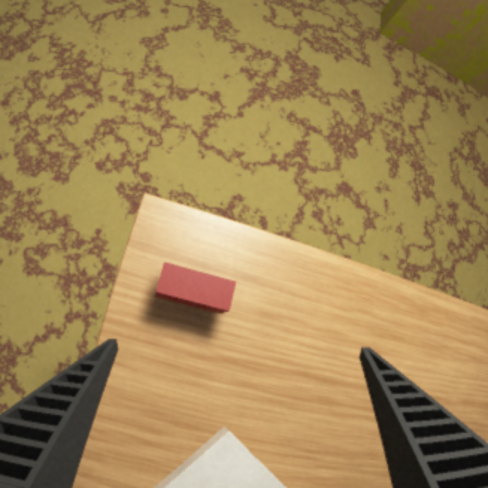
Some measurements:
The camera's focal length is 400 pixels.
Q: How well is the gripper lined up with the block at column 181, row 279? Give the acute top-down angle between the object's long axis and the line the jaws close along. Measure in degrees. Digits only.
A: 11
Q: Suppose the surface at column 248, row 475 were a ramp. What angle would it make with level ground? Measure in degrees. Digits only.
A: 0
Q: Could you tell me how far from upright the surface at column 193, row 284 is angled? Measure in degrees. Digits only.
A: 90
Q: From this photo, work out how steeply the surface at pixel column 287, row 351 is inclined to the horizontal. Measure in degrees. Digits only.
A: 0
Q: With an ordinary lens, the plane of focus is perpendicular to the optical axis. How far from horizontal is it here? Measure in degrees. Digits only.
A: 20
